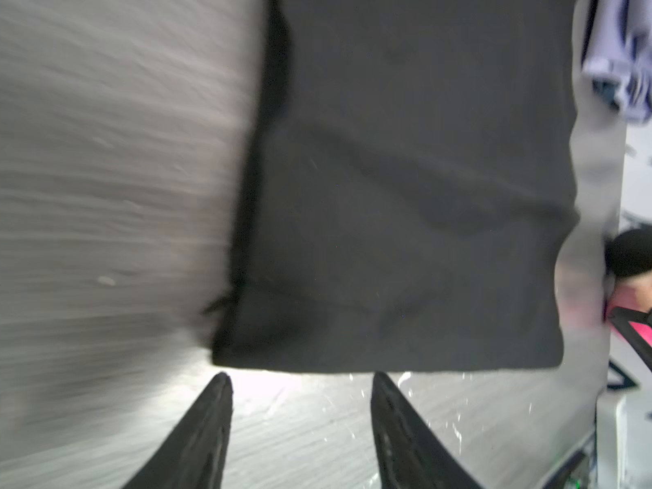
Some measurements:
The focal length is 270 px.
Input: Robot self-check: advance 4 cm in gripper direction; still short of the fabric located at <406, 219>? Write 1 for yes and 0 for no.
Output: 1
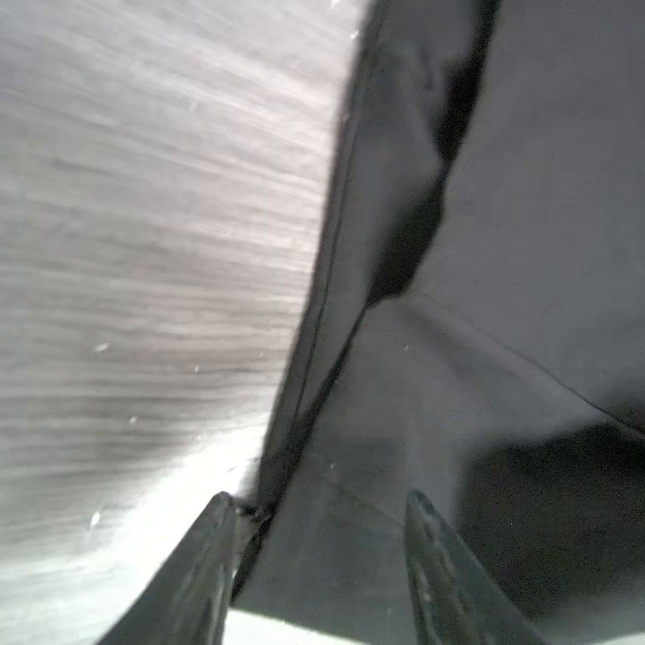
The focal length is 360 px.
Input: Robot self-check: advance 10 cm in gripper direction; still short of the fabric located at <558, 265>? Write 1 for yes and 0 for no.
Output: 0
